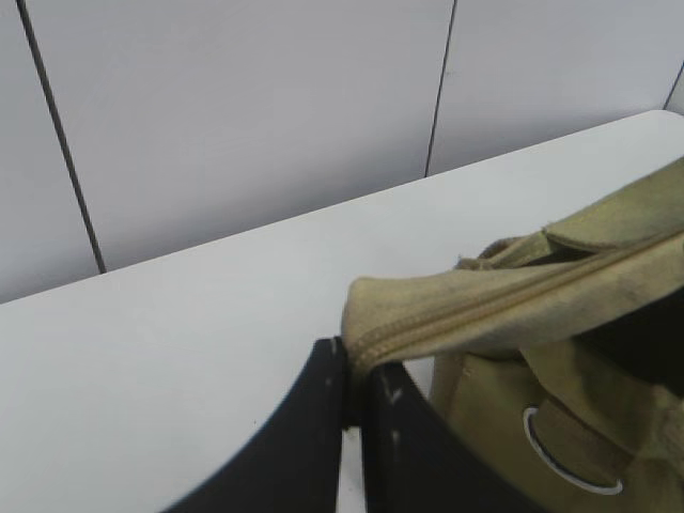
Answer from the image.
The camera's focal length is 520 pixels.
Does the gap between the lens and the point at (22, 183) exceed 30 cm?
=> Yes
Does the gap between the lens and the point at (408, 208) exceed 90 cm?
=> No
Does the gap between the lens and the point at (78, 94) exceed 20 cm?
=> Yes
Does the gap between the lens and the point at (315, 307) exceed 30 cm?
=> Yes
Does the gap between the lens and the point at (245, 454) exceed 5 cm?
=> Yes
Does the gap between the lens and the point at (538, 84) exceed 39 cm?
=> Yes
